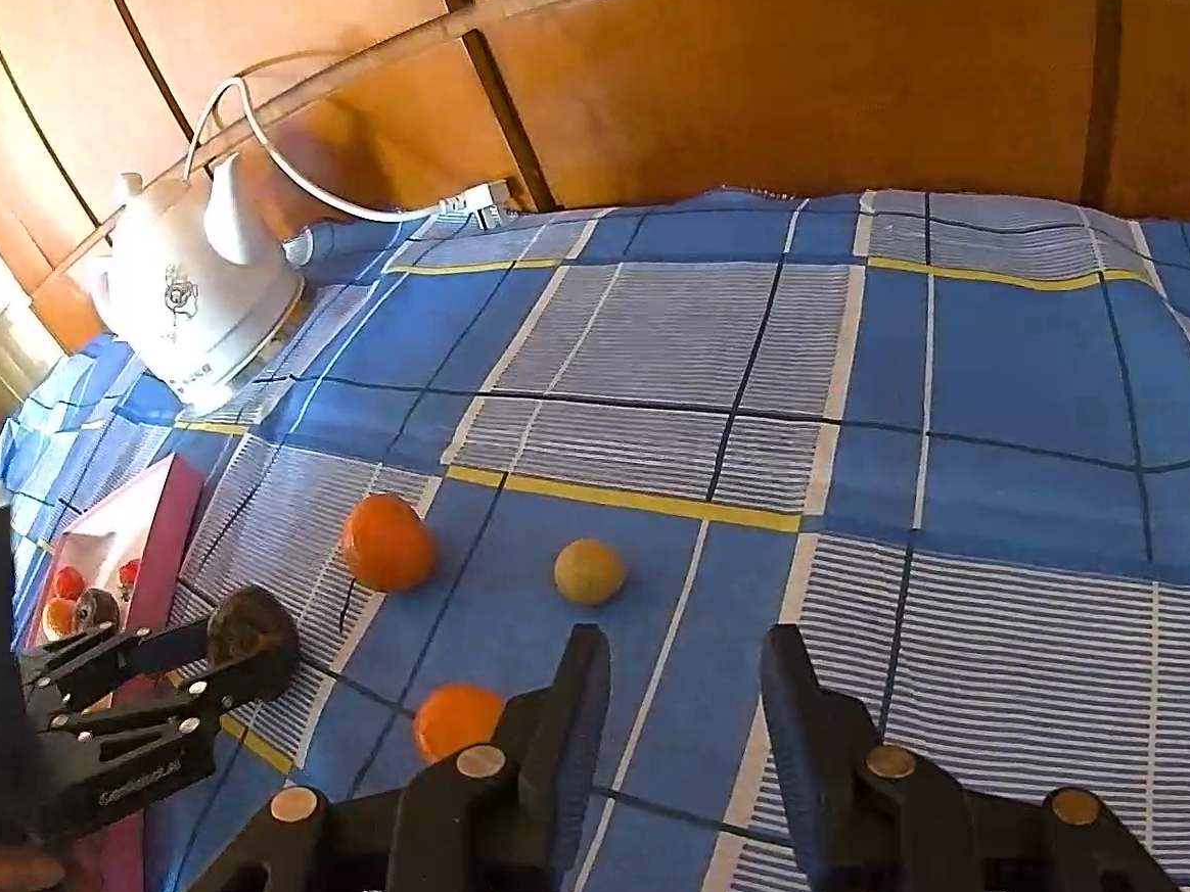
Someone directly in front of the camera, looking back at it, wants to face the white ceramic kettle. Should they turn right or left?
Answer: Right
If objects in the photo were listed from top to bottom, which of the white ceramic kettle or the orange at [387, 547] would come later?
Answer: The orange
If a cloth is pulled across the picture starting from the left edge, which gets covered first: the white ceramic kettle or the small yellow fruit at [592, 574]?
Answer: The white ceramic kettle
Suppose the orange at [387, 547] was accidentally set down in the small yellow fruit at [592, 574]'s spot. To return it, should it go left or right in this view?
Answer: Left
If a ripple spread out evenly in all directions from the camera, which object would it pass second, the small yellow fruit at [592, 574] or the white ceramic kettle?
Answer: The white ceramic kettle
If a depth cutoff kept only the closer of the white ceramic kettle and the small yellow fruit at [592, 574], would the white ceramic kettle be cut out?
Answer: Yes
